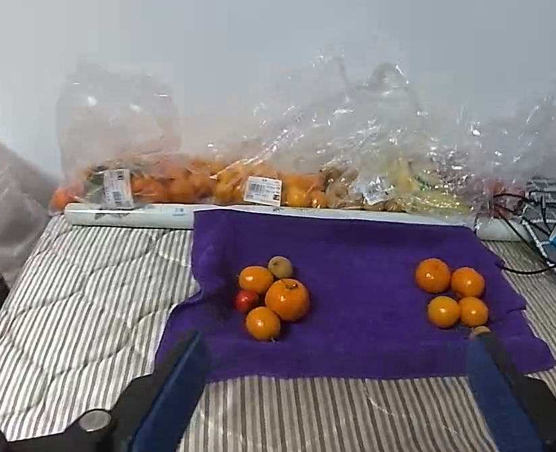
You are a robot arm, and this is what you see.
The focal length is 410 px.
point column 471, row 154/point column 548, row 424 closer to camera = point column 548, row 424
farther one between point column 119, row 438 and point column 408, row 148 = point column 408, row 148
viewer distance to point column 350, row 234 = 20.3 inches
